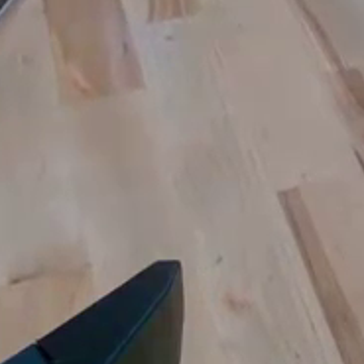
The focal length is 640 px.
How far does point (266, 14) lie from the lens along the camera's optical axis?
1.198 feet

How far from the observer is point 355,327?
10.01 inches

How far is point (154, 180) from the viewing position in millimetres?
305

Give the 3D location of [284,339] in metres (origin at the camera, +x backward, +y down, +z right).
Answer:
(-0.254, 0.063, 0.041)

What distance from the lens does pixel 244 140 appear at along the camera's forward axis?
1.030ft

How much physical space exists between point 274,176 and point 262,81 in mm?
61

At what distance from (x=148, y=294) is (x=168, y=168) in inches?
8.53

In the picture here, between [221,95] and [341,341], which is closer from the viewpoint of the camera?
[341,341]

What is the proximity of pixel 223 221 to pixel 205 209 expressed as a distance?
0.010 metres

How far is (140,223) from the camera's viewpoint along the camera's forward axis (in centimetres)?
29.2

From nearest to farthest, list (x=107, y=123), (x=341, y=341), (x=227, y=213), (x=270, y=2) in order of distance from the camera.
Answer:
(x=341, y=341) < (x=227, y=213) < (x=107, y=123) < (x=270, y=2)

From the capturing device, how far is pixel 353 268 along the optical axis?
269 millimetres

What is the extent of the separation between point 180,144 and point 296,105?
0.063 meters

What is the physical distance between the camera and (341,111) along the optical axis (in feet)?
1.050

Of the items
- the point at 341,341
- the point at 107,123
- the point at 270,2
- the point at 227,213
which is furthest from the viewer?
the point at 270,2

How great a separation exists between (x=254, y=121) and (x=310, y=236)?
7.1cm

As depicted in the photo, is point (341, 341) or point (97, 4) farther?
point (97, 4)

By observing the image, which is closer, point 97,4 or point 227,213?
point 227,213

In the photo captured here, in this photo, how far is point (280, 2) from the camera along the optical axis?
14.57 inches

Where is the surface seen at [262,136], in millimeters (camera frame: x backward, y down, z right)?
(-315, -22, 40)

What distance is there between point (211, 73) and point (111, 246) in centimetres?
11.1

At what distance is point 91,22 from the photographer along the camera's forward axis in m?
0.371

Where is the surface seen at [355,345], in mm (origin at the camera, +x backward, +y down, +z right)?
(-250, 65, 69)
